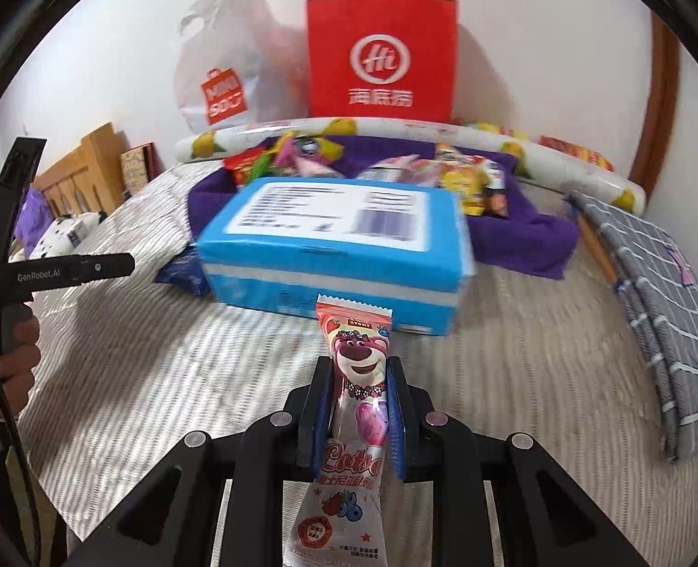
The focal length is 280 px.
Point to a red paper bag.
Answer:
(380,58)

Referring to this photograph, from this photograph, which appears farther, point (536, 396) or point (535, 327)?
point (535, 327)

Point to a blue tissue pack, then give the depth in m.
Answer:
[335, 246], 0.139 m

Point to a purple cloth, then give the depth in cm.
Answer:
[523, 228], 18.9 cm

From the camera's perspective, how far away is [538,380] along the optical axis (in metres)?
0.136

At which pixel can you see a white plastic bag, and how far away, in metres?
(225, 81), 0.352 metres

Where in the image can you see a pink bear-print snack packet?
[356, 407]

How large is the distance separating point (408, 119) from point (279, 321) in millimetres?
369

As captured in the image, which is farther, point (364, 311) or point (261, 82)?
point (261, 82)

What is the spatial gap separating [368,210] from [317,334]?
0.079 metres

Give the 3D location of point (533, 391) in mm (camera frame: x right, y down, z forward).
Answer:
(108, 63, 131)

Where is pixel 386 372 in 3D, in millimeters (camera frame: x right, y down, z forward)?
(15, 35, 108)

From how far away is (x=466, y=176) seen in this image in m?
0.210

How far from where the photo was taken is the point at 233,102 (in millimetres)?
379

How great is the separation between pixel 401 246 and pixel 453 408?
0.290ft

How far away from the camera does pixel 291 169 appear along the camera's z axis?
262mm

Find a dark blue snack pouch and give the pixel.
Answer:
(181,273)

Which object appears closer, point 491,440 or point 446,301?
point 491,440

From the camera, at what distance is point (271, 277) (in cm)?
15.8

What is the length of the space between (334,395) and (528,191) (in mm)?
393

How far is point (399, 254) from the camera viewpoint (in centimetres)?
13.4

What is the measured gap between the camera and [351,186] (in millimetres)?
183

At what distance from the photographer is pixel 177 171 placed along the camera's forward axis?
1.393ft
